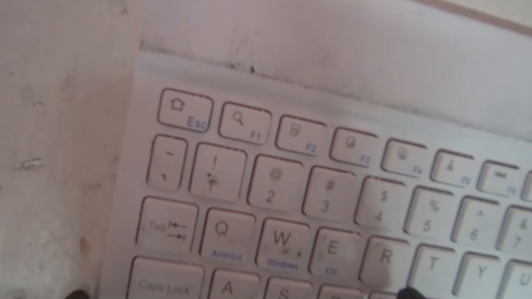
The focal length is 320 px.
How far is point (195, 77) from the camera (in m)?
0.089
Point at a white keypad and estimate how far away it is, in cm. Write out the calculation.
Position in the image: (357, 147)
Edges: (332, 142), (379, 152)
Span in pixels = √((379 - 332)² + (152 - 142)²) = 48 px
Physical span ≈ 1.5 cm
Distance = focal length × physical span / span in pixels = 320 × 1.5 / 48 = 10.0 cm
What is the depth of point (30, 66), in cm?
8.5
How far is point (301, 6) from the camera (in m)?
0.090
